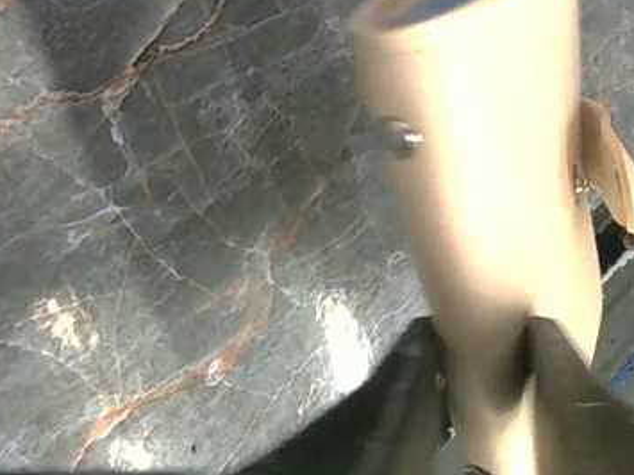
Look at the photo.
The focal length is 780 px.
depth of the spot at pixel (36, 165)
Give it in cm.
I'd estimate 15.0 cm.
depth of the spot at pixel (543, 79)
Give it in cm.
I'd estimate 12.3 cm.
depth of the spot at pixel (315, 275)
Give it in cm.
I'd estimate 20.0 cm.
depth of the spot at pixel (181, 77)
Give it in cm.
I'd estimate 16.4 cm.
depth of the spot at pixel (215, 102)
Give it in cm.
I'd estimate 17.0 cm.
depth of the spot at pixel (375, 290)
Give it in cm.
I'd estimate 21.6 cm.
